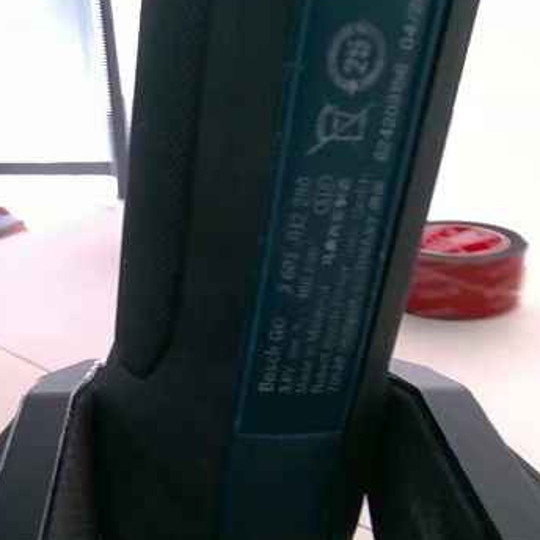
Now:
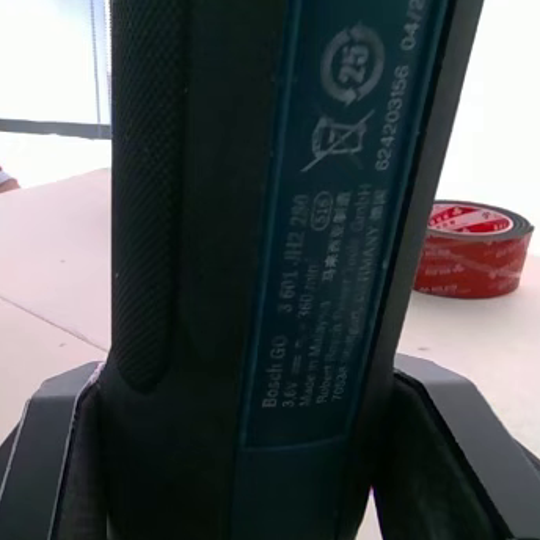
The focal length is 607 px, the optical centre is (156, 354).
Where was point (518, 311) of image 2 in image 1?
[514, 330]
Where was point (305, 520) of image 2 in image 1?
on the gripper
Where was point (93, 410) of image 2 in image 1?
on the gripper
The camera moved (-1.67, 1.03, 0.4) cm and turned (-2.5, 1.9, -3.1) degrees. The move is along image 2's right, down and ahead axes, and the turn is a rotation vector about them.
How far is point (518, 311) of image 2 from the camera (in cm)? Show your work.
Match in image 1: (514, 330)
Lens distortion: too large to triangulate
Depth ≈ 44.3 cm
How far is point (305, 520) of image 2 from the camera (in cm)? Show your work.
Match in image 1: it moves with the camera, so can't triangulate
Depth ≈ 7.6 cm
